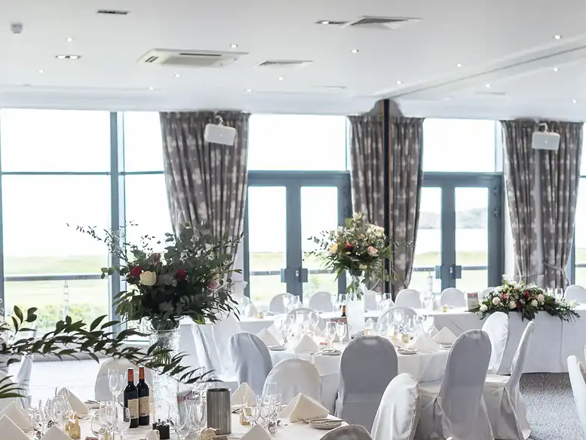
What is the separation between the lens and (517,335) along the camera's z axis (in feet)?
40.4

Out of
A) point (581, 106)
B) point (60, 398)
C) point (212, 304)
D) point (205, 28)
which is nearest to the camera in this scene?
point (60, 398)

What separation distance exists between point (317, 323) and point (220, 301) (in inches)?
139

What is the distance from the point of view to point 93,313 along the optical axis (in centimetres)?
1484

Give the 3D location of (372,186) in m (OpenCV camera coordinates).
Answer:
(1.12, -0.46, 15.94)

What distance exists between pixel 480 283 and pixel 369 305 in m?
3.99

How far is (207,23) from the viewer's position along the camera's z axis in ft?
31.9

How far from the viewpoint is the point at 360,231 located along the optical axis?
11734mm

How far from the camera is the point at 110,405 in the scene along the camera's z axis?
553cm

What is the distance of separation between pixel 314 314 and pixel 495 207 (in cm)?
725

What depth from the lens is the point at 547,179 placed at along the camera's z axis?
1703 centimetres

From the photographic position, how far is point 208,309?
21.9ft

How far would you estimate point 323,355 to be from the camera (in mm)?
8855

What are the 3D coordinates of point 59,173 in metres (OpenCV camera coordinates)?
(-3.19, -0.62, 15.07)

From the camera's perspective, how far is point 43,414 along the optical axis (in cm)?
555

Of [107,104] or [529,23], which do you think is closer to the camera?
[529,23]

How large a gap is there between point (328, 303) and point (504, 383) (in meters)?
4.54

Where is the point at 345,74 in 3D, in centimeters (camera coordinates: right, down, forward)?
(61, -169, 1309)

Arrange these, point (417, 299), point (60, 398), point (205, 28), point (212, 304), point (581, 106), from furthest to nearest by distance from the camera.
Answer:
point (581, 106) → point (417, 299) → point (205, 28) → point (212, 304) → point (60, 398)

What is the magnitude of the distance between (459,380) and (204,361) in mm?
2918

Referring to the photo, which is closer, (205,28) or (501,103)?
(205,28)

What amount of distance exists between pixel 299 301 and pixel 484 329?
17.6ft
